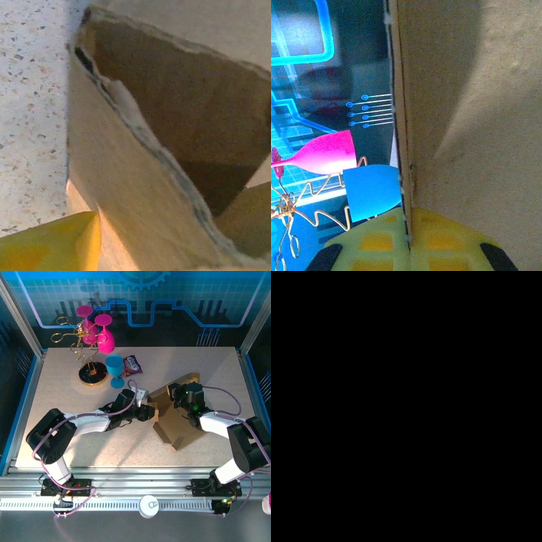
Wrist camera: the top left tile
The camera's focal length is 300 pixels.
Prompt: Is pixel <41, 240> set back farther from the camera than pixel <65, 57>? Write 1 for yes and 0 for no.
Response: 0

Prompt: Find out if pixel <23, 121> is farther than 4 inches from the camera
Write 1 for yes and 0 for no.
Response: 1

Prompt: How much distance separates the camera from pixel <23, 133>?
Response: Roughly 6.8 inches.

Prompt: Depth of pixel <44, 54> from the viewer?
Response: Roughly 7.6 inches.

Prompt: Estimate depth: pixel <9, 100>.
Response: Roughly 6.9 inches.

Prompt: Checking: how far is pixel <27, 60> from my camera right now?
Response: Roughly 7.4 inches.

